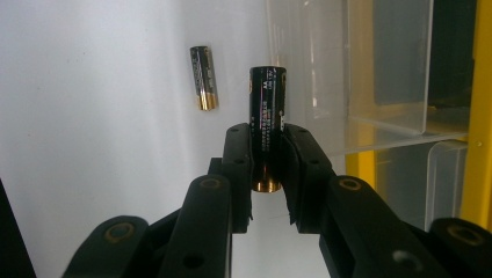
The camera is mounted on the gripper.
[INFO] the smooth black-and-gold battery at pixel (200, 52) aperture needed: 1.5 centimetres.
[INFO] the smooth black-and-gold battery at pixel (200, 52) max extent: 4.7 centimetres.
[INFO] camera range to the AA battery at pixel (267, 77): 10.4 centimetres.
